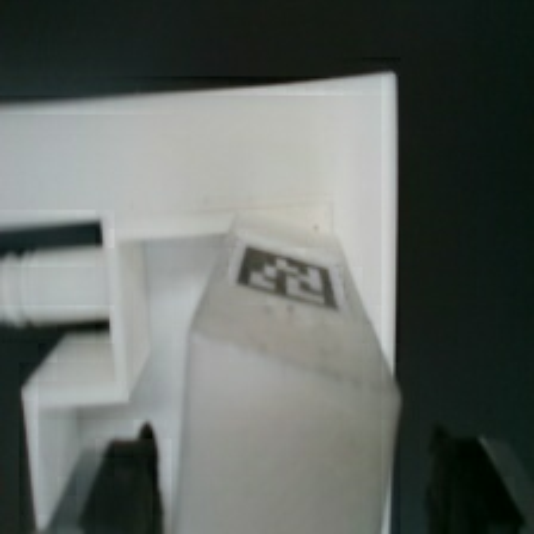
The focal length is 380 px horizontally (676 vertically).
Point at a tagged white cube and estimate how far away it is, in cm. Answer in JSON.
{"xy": [292, 396], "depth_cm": 5.6}
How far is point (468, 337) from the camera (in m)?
0.153
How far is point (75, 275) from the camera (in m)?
0.129
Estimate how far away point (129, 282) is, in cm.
12.9
